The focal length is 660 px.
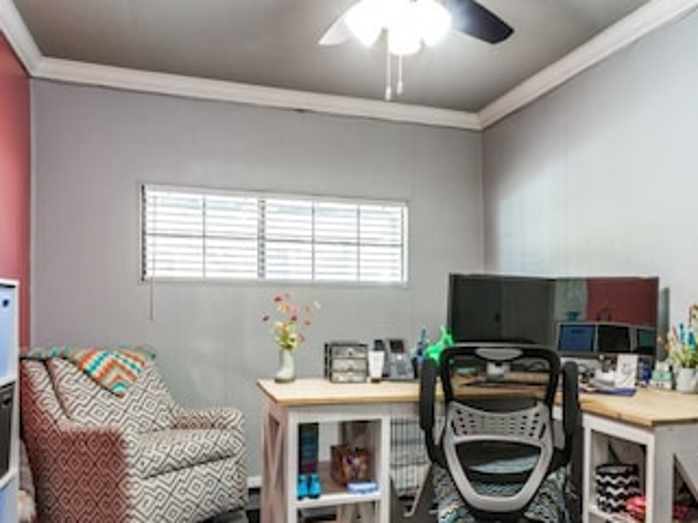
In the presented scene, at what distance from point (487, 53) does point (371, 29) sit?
147 centimetres

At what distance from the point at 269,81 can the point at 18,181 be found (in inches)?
59.5

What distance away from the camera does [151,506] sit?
3.28 meters

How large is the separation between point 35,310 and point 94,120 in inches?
46.6

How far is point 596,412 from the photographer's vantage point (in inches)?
90.8

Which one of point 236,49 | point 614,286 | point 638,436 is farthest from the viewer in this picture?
point 236,49

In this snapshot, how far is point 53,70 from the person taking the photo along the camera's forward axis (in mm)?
4327

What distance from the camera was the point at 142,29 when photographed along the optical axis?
3.72m

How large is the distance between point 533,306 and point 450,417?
950 mm

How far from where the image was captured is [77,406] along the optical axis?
3661 millimetres

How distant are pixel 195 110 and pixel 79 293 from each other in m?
1.33

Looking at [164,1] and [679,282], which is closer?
[679,282]

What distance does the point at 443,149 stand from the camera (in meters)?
4.89

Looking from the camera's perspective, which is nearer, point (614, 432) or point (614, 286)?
point (614, 432)

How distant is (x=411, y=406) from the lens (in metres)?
2.57

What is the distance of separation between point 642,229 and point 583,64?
1072mm

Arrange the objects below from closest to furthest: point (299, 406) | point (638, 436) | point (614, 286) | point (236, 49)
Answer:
point (638, 436), point (299, 406), point (614, 286), point (236, 49)

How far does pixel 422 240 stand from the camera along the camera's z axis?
4.82 meters

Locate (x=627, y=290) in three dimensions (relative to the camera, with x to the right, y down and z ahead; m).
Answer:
(1.29, 0.13, 2.88)

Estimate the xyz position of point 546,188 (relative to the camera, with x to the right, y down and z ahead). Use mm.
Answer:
(1234, -452, 3993)

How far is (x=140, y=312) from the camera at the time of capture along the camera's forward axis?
4.38m

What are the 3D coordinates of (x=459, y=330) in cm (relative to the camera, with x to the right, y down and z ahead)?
(54, 33, 310)
